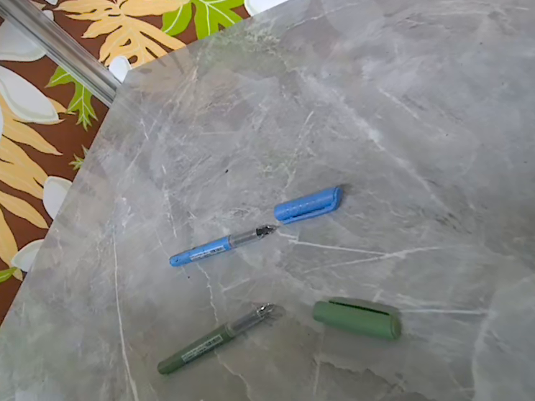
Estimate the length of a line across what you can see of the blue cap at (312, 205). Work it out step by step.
True size ≈ 5.8 cm
Opposite edges: (275, 218), (343, 195)
Size in pixels = √((343 − 275)² + (218 − 195)²) = 72 px
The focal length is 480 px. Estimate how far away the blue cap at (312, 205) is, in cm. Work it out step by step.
Distance from the camera = focal length × true size ÷ size in pixels = 480 × 5.8 ÷ 72 = 38.7 cm
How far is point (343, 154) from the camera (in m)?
0.393
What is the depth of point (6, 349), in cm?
66.8
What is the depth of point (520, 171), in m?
0.286
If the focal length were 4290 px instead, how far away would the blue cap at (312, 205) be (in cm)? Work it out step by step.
Distance from the camera = focal length × true size ÷ size in pixels = 4290 × 5.8 ÷ 72 = 345.6 cm
